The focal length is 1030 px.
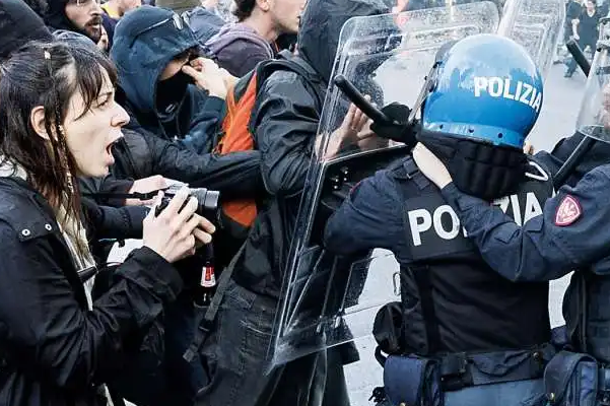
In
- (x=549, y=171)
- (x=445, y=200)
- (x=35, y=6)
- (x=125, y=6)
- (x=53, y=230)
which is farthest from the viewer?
(x=125, y=6)

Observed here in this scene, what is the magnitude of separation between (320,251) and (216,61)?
5.93 ft

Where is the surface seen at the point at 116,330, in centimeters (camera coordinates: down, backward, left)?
(27, -221, 40)

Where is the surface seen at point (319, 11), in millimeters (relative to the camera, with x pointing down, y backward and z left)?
(-587, -3165, -44)

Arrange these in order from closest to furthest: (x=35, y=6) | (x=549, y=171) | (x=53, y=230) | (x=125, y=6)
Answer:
(x=53, y=230) < (x=549, y=171) < (x=35, y=6) < (x=125, y=6)

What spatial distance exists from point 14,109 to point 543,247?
1.24 m

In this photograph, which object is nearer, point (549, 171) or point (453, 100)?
point (453, 100)

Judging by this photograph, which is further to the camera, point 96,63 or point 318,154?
point 318,154

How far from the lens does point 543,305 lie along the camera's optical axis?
2.66 metres

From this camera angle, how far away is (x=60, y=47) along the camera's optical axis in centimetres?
231

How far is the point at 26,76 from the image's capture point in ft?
7.32

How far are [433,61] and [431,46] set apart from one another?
0.10 metres

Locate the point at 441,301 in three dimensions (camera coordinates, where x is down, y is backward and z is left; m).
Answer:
(0.25, -2.58, -0.34)

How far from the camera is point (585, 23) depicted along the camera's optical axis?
1707cm

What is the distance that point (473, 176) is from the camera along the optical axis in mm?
2501

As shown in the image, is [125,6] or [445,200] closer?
[445,200]

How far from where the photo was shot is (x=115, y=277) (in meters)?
2.37

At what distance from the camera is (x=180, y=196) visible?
2.41 m

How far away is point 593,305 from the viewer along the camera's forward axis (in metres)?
2.54

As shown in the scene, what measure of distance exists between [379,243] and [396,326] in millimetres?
240

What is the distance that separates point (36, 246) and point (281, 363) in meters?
1.18

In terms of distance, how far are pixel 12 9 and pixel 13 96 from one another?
67 cm

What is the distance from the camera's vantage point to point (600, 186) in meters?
2.42
